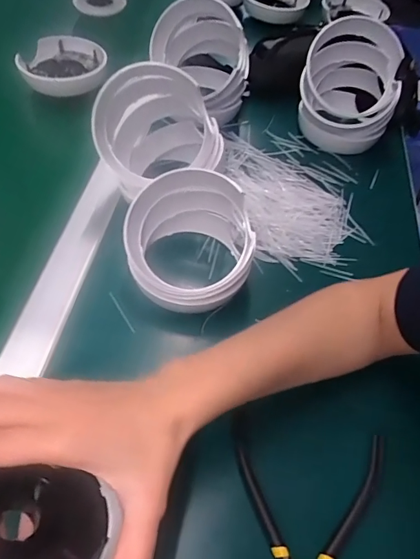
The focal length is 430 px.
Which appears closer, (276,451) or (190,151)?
(276,451)

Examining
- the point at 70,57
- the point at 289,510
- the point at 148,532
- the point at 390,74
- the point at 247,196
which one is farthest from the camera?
the point at 70,57

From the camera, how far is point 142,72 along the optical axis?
41.7cm

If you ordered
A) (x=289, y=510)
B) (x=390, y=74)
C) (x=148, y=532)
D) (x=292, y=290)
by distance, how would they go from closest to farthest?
(x=148, y=532) → (x=289, y=510) → (x=292, y=290) → (x=390, y=74)

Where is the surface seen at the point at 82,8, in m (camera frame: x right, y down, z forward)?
(-0.226, -0.482, 0.766)

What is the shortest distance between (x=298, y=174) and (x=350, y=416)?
30.3cm

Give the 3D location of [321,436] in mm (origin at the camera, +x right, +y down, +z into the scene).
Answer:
(92, 130, 358)

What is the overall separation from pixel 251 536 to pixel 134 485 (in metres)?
0.13

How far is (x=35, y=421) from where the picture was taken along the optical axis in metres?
0.23

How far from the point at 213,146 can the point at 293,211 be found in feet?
0.40

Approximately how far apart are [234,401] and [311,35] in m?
0.53

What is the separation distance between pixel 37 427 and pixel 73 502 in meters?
0.07

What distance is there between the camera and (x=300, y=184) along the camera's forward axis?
52.5cm

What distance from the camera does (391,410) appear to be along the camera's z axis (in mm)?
354

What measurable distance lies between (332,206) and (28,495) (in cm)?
41.6

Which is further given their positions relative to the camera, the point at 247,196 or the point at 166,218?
the point at 247,196

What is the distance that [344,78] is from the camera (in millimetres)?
594

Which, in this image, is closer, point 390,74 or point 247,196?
point 247,196

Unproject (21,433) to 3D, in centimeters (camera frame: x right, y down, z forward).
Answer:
(-9.8, 8.0, 22.4)

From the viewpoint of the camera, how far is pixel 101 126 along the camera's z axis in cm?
43.3

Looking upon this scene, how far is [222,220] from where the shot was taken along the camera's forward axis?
44.8cm

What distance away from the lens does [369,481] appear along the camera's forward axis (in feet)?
1.08

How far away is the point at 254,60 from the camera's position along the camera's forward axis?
23.41 inches
